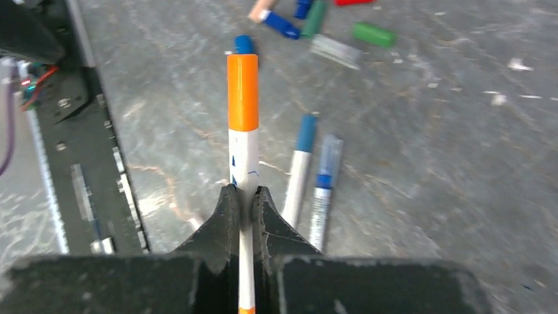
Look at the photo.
Verify: width of the orange cap near x=241, y=62 > 3 centimetres? Yes or no?
No

Pick the farther one: the orange cap near x=241, y=62 or the white pen near x=332, y=146.
The white pen

What's the biggest dimension of the orange cap near x=241, y=62? Roughly is fine. Spell it out.
Three centimetres

What distance is there between the white pen near x=332, y=146 and the orange cap near x=241, y=62? Roughly is fine. Spell it out.
Sixteen centimetres

